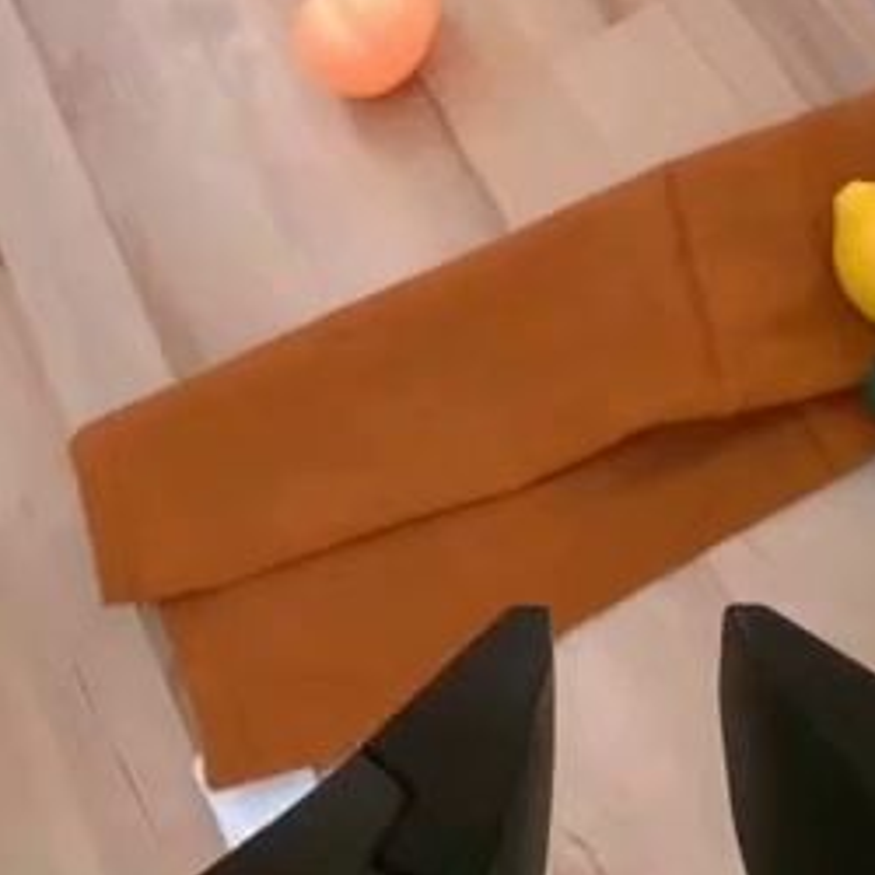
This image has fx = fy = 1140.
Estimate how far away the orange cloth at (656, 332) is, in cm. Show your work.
Real span ≈ 12.7 cm
Endpoints: (590, 200), (751, 522)
Span in pixels = sqrt((751 - 590)^2 + (522 - 200)^2) = 360 px
Depth = focal length * real span / span in pixels = 1140 * 12.7 / 360 = 40.2 cm
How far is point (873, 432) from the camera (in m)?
0.366
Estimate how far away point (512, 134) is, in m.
0.428
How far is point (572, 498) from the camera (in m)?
0.380
